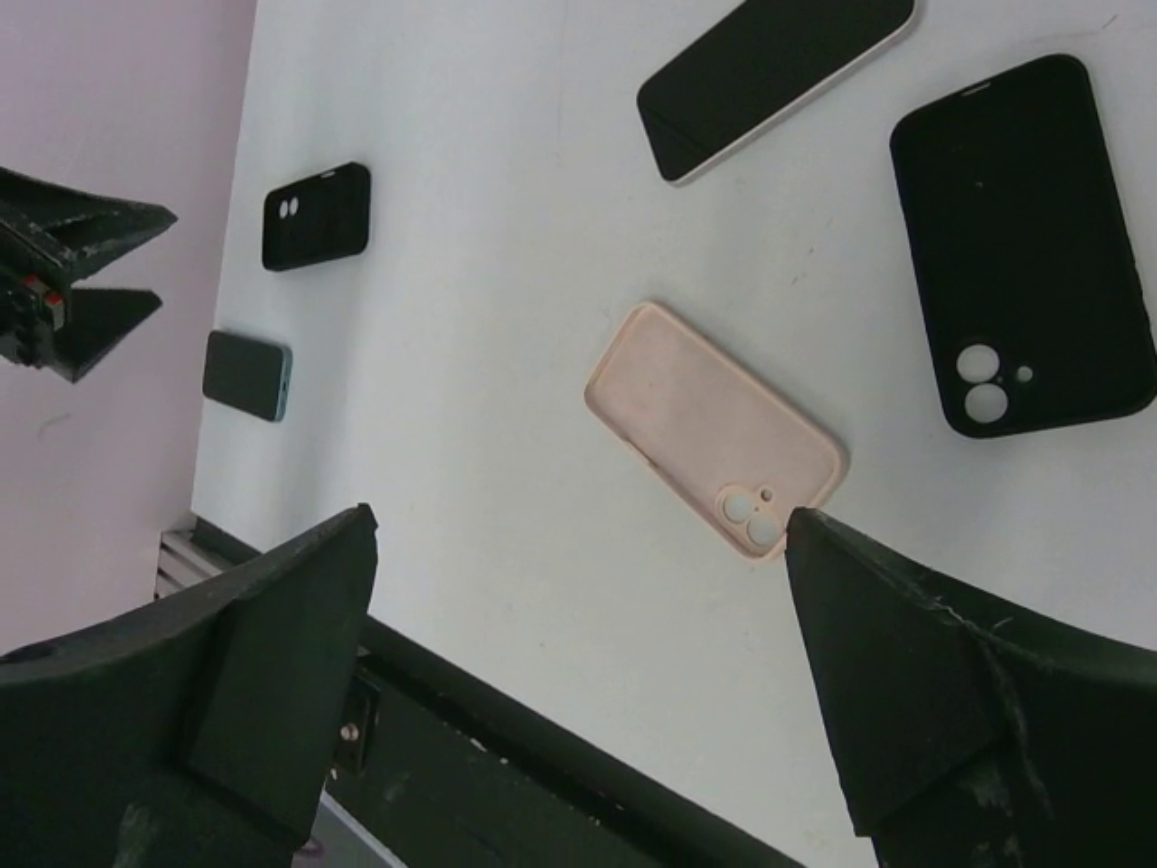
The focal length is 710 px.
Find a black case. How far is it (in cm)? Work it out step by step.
Pixel: (1022, 254)
Endpoints: (984, 81), (1059, 426)
Size in the image = sqrt((1059 - 984)**2 + (426 - 81)**2) = 353 px
Actual size ~ 15.2 cm
Depth = focal length * actual size / size in the image = 710 * 15.2 / 353 = 30.6 cm
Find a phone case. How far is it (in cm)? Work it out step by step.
Pixel: (725, 442)
Endpoints: (664, 480), (753, 377)
Size in the image = sqrt((753 - 664)**2 + (480 - 377)**2) = 136 px
Actual size ~ 7.5 cm
Depth = focal length * actual size / size in the image = 710 * 7.5 / 136 = 39.2 cm
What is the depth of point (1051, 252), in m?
0.286
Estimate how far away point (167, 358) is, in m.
0.753
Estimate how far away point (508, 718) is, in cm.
47.3
